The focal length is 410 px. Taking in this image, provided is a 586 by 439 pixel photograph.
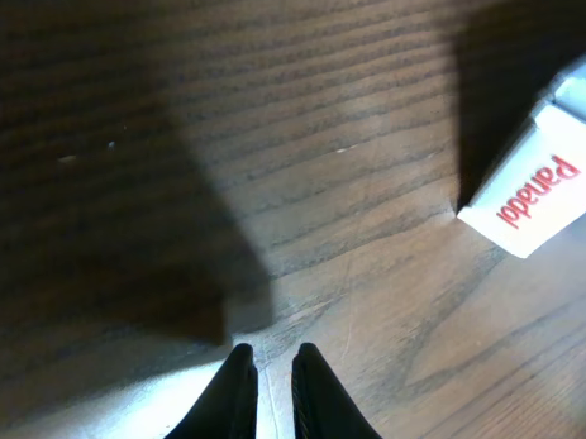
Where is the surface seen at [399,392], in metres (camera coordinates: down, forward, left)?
(0.058, 0.140, -0.036)

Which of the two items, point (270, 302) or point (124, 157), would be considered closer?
point (124, 157)

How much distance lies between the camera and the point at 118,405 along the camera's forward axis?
0.089 meters

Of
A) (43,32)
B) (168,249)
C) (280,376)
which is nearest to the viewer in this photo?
(43,32)

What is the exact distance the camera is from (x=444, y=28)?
0.105 meters

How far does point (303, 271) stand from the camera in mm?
104

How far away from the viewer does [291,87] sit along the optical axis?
0.289 ft

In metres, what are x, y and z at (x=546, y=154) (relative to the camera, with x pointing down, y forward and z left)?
(-0.016, 0.102, -0.061)

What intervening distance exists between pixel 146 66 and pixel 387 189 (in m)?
0.067

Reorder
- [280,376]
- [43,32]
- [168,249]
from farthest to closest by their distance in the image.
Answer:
[280,376]
[168,249]
[43,32]

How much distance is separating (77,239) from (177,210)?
1.9cm

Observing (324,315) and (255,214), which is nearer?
(255,214)

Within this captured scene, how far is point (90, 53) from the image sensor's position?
0.067 metres

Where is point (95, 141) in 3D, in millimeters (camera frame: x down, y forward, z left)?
(-14, 72, 35)

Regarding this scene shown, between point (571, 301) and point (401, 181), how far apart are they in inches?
4.95

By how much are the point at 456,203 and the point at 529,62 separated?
46mm

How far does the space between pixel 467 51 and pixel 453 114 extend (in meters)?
0.016

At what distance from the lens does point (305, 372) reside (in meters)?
0.076

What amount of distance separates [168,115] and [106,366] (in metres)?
0.054

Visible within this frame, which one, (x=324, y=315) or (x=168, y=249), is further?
(x=324, y=315)

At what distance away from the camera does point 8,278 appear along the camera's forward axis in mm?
71

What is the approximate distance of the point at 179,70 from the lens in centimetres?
7.5

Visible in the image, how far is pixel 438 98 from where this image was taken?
4.35 inches
